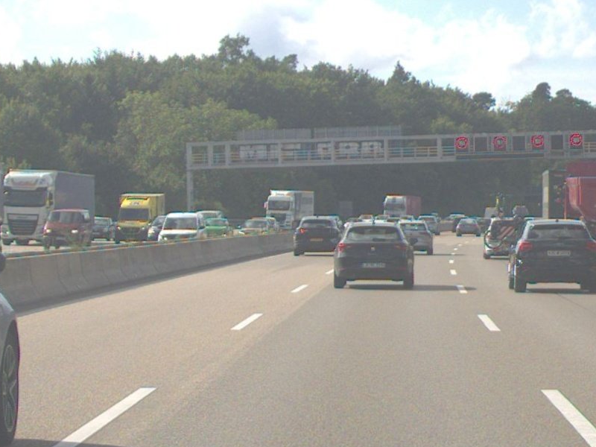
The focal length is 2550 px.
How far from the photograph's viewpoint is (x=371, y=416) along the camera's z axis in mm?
19360

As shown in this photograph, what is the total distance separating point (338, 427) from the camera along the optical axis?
18523 mm

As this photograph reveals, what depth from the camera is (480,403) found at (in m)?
20.8

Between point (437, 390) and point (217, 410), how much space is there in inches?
115

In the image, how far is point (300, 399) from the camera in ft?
69.1

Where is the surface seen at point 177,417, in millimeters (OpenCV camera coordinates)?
(-902, 1445, 19159)

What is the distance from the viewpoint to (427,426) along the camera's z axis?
18458 mm

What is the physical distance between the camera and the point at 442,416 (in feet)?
63.8

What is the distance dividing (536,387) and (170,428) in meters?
5.41

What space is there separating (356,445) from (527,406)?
3.48m

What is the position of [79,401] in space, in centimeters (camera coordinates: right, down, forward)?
(-179, 145, 2097)

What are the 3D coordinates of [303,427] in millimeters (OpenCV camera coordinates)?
(40, 1467, 18494)

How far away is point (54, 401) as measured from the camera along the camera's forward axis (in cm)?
2087

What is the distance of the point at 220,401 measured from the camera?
21.0 metres

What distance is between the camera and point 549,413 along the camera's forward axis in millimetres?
19590
